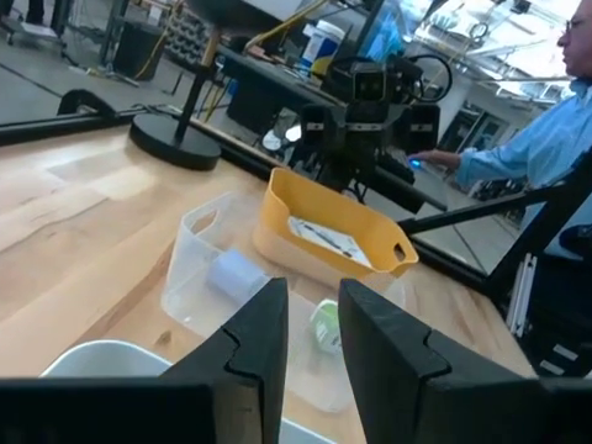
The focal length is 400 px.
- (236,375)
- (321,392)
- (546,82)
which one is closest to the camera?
(236,375)

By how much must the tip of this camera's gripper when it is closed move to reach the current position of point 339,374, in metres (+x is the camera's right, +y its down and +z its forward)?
(0.025, 0.085, 0.166)

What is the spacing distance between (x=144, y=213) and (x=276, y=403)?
1.060ft

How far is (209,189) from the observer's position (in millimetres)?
459

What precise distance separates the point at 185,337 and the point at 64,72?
9.583 feet

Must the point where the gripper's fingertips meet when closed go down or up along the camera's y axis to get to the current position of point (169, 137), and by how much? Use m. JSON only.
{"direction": "up", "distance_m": 0.123}

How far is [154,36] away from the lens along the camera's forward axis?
299.1 centimetres

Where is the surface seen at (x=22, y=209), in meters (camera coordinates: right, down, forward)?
(-0.210, -0.010, 0.296)

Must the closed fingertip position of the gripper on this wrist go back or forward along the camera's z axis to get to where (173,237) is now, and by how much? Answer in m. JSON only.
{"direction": "forward", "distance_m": 0.239}

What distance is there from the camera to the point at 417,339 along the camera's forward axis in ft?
0.233

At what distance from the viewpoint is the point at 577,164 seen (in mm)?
631

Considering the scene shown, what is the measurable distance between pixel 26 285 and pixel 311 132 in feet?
1.398

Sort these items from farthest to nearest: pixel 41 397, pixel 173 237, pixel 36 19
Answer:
pixel 36 19
pixel 173 237
pixel 41 397

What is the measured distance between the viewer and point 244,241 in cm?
40.2

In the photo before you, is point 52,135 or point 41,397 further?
point 52,135

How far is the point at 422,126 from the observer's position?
0.523 meters

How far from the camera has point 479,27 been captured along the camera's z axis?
3540 millimetres

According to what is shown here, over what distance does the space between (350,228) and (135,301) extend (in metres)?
0.311

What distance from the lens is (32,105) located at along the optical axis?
2.000m

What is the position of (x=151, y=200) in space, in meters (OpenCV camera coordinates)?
(-0.142, -0.021, 0.383)

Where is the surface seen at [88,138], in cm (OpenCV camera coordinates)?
(-23.0, -9.2, 43.1)

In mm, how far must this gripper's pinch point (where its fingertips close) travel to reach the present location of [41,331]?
194

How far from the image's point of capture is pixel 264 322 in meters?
0.076

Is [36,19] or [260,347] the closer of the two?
[260,347]

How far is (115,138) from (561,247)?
2.311 feet

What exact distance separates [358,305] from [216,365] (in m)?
0.037

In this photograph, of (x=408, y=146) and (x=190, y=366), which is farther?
(x=408, y=146)
